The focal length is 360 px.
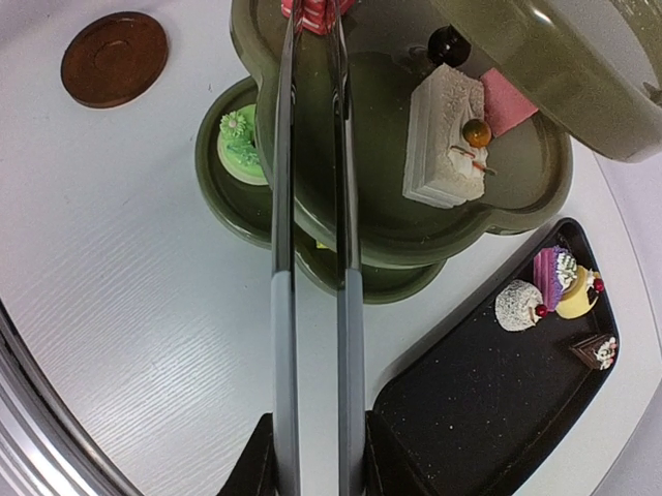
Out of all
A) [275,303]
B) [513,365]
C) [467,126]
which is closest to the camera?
[275,303]

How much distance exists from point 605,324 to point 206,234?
51.1 cm

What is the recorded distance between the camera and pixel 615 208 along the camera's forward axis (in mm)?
425

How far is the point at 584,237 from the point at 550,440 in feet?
0.85

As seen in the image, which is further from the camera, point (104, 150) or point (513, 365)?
point (513, 365)

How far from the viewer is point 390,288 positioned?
11.93 inches

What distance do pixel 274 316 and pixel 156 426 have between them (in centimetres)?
26.2

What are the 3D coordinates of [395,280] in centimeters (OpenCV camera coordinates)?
(6.3, 2.8, 30.7)

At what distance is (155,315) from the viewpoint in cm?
26.5

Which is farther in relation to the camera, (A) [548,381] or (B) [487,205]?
(A) [548,381]

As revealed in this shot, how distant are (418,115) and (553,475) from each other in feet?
1.68

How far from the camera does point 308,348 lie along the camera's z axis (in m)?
0.29

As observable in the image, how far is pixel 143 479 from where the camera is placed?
246mm

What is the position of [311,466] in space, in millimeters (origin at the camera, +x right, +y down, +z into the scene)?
(-11, 199, 284)

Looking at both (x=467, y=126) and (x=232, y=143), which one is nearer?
(x=467, y=126)

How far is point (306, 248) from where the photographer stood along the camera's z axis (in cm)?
28.7

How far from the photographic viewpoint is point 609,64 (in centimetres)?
4.7

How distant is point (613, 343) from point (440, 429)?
0.892 feet

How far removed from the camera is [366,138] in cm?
17.3

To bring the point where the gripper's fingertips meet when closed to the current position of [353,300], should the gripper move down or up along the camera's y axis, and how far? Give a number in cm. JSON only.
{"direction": "up", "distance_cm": 4.1}

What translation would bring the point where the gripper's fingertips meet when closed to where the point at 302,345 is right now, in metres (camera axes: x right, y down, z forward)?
(-0.017, 0.030, 0.199)

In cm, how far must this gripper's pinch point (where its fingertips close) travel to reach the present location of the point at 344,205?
6.4

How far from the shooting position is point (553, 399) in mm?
360

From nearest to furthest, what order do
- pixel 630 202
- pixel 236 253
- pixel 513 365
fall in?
pixel 236 253, pixel 513 365, pixel 630 202

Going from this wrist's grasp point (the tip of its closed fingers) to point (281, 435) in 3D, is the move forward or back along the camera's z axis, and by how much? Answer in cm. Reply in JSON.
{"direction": "back", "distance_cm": 2.5}

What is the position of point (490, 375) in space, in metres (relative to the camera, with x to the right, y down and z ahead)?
(0.179, 0.136, 0.336)

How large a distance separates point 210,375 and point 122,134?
0.727 ft
